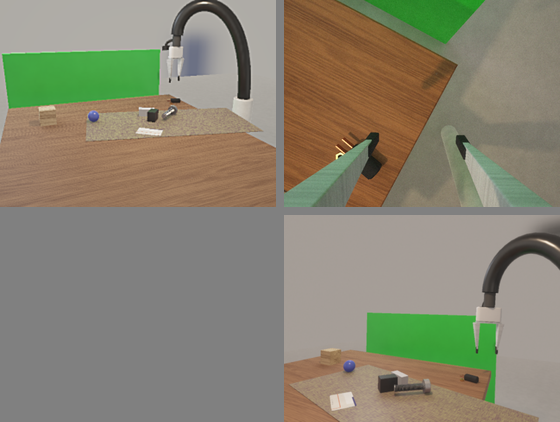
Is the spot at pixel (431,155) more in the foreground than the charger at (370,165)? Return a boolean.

False

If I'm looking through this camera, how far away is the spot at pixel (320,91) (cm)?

Approx. 23.5 cm

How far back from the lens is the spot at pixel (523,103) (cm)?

Approx. 101.9 cm

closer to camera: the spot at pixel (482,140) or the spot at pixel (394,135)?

The spot at pixel (394,135)

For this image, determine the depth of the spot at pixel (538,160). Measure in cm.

Approx. 108.1 cm

